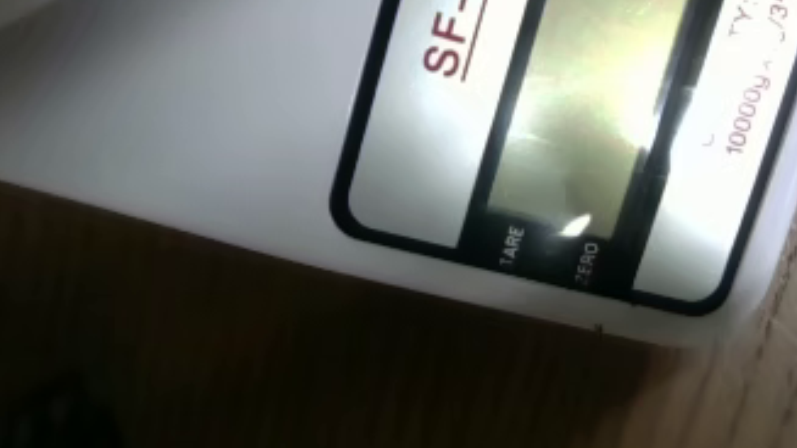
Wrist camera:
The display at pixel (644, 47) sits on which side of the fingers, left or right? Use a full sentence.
Horizontally, the display at pixel (644, 47) is offset from the gripper to the right.

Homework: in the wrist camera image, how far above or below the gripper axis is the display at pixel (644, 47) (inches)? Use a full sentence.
In the end effector frame, the vertical misalignment between the approach axis and the display at pixel (644, 47) is 1.5 inches up.

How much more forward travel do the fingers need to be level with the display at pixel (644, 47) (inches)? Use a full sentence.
The axial distance from the jaws to the display at pixel (644, 47) is 1.1 inches.

